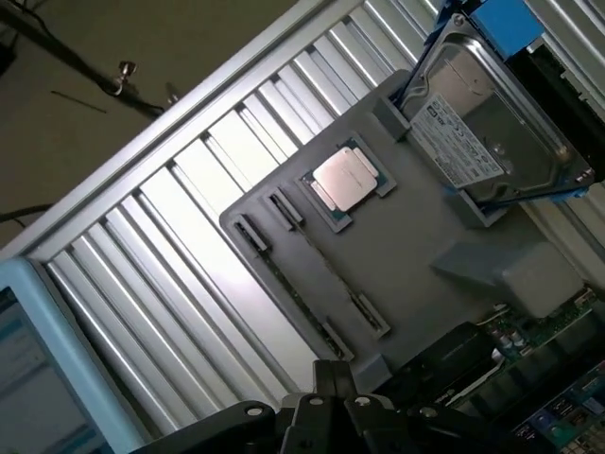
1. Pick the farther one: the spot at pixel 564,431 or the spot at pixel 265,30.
the spot at pixel 265,30
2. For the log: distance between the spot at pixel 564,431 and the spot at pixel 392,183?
22 cm
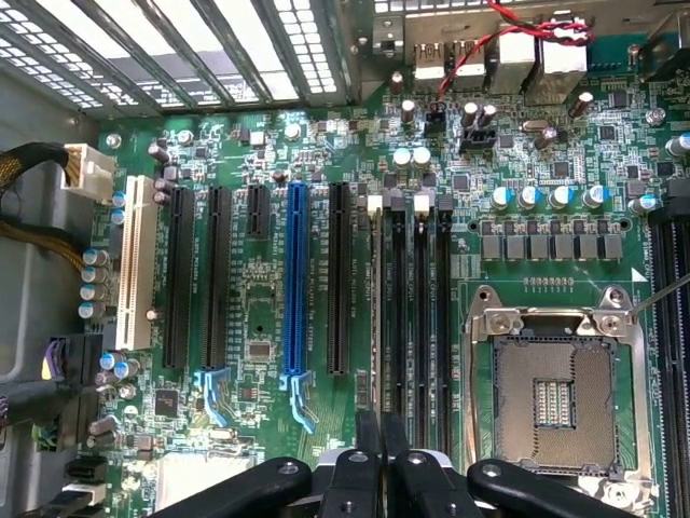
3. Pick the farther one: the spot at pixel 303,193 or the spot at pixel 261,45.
the spot at pixel 303,193
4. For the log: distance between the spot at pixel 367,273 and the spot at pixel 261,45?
11 cm
